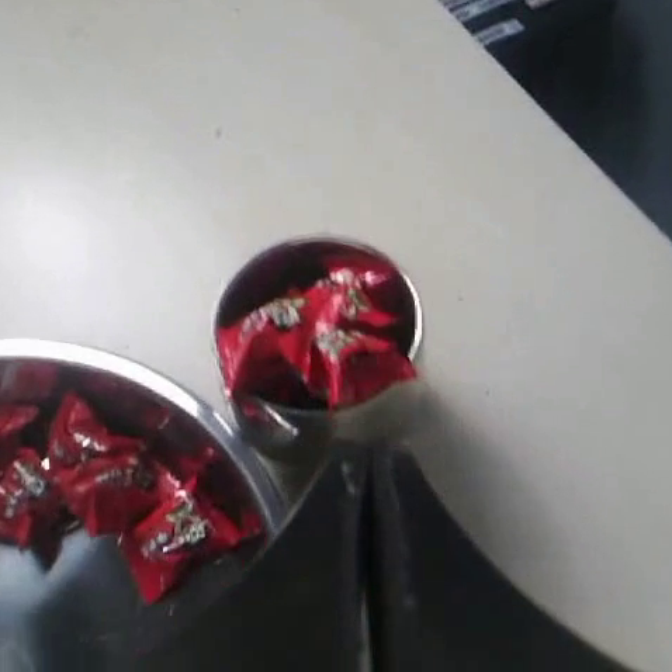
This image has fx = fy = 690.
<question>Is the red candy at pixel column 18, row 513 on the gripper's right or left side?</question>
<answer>Easy: left.</answer>
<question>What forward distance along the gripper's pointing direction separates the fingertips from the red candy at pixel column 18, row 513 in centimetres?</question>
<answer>Still 10.4 cm.</answer>
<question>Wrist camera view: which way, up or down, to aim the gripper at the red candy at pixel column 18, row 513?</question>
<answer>Needs to go down.</answer>
